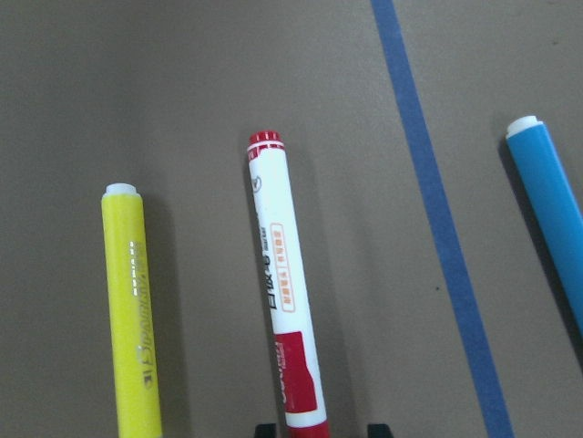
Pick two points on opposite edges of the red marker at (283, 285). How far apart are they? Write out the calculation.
Physical span: about 1.4 cm
Edges: (267, 288), (304, 283)
Apparent span = sqrt((304 - 267)^2 + (288 - 283)^2) = 37 px
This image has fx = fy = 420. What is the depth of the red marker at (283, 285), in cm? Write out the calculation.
Depth = focal length * physical span / apparent span = 420 * 1.4 / 37 = 15.9 cm
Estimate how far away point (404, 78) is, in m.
0.189
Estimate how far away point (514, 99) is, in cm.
18.7
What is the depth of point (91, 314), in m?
0.172
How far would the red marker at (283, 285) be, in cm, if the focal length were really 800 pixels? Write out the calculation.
Depth = focal length * physical span / apparent span = 800 * 1.4 / 37 = 30.3 cm
